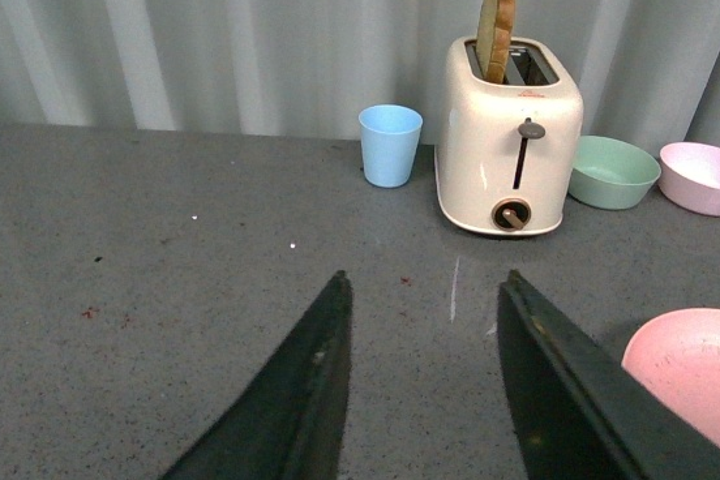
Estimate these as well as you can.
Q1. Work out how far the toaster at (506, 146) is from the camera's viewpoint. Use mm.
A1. 503mm.

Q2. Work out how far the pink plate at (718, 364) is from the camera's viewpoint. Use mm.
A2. 423mm.

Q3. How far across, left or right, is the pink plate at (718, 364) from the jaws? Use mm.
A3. Right 274mm.

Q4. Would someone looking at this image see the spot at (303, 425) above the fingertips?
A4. No.

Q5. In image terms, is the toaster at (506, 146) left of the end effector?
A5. No.

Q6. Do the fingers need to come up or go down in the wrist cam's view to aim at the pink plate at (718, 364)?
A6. Down.

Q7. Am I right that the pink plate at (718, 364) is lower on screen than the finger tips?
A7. Yes.

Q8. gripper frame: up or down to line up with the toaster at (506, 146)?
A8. Down.

